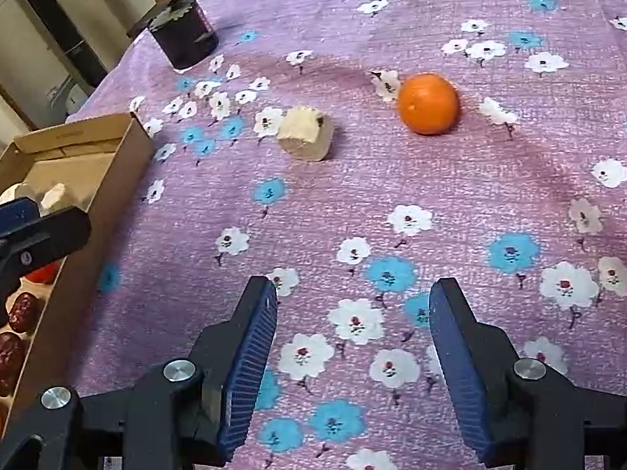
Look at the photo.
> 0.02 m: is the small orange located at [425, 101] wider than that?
Yes
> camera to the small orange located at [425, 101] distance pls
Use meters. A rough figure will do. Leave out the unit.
0.22
